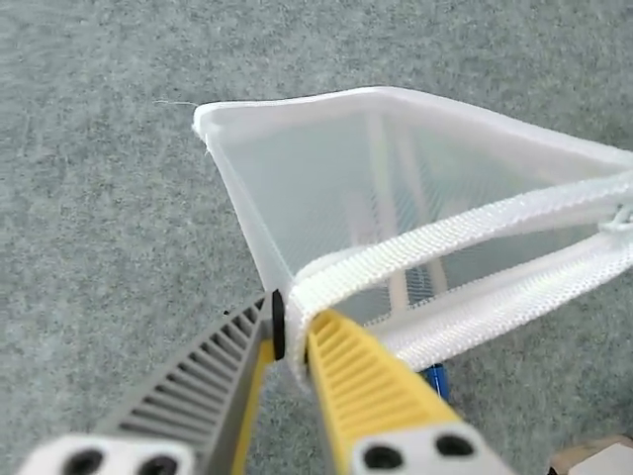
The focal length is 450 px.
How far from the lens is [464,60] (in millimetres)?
316

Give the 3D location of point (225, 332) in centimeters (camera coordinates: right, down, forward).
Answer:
(-2.0, 2.4, 10.8)

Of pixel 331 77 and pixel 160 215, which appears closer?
pixel 160 215

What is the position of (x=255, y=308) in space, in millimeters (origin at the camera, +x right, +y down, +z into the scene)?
(-13, 20, 116)

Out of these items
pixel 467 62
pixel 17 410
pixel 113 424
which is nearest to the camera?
pixel 113 424

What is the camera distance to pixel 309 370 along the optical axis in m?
0.111

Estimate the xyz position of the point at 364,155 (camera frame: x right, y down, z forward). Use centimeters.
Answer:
(3.3, -4.3, 25.7)

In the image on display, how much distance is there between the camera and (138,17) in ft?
0.935

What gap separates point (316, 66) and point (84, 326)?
0.212 metres

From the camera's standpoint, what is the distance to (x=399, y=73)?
1.006ft

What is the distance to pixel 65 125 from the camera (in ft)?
0.873

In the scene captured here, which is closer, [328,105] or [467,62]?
[328,105]

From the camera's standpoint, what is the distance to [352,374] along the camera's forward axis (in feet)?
0.309

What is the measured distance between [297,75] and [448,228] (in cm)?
20.5

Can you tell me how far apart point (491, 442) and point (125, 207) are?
262 millimetres

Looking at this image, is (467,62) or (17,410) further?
(467,62)

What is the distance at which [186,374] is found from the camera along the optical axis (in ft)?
0.301

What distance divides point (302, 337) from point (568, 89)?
1.028 feet

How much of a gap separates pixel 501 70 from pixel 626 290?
6.83 inches

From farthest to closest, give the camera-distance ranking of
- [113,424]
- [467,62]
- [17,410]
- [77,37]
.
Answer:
[467,62] > [77,37] > [17,410] > [113,424]

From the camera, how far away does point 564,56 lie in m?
0.330

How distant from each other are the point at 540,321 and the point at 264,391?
18.3cm

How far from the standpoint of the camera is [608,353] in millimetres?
297
